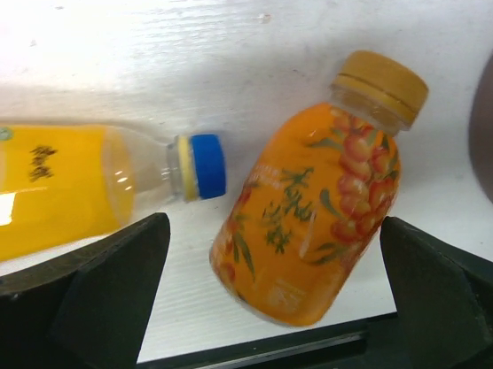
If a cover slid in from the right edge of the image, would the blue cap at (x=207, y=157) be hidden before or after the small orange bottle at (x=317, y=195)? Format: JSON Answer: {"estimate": "after"}
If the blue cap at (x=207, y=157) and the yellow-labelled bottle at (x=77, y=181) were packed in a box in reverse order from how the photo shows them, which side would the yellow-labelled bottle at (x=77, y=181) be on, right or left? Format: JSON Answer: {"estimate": "right"}
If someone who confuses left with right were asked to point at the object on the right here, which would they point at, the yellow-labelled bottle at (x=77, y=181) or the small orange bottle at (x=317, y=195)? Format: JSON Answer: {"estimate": "the yellow-labelled bottle"}
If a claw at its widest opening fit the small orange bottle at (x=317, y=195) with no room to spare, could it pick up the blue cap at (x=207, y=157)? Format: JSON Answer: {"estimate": "yes"}
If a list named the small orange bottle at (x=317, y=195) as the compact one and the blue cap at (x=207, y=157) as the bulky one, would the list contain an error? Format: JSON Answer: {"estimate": "yes"}
